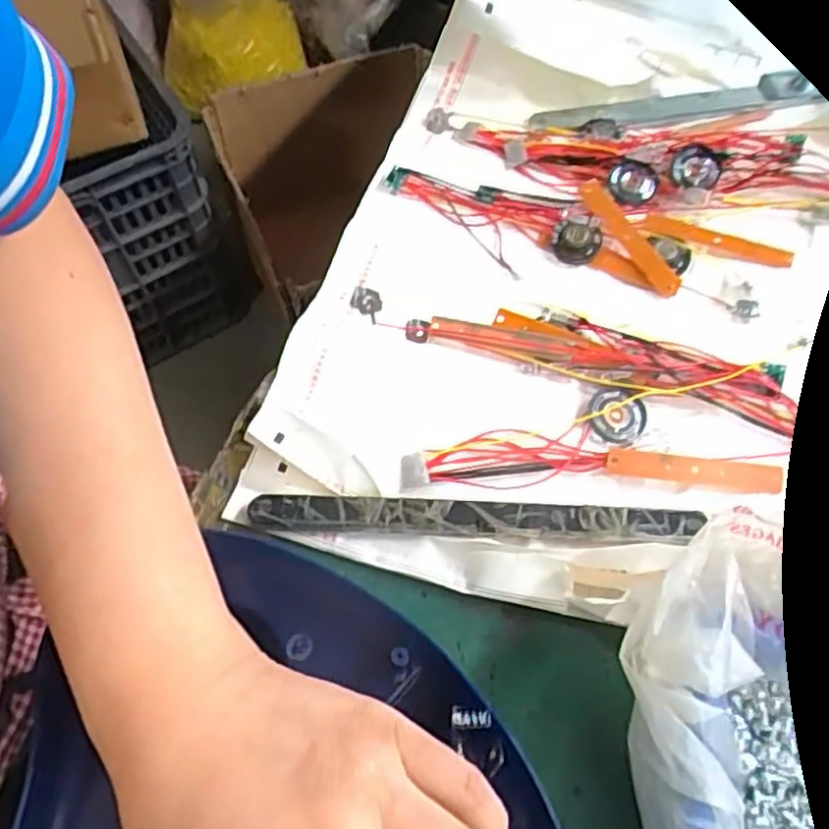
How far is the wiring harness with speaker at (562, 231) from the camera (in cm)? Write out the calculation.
Edges: (382, 182), (791, 265)
Real span ≈ 23.1 cm
Apparent span = √((791 − 382)² + (265 − 182)²) = 417 px
Focal length ≈ 730 px
Depth = focal length × real span / apparent span = 730 × 23.1 / 417 = 40.4 cm
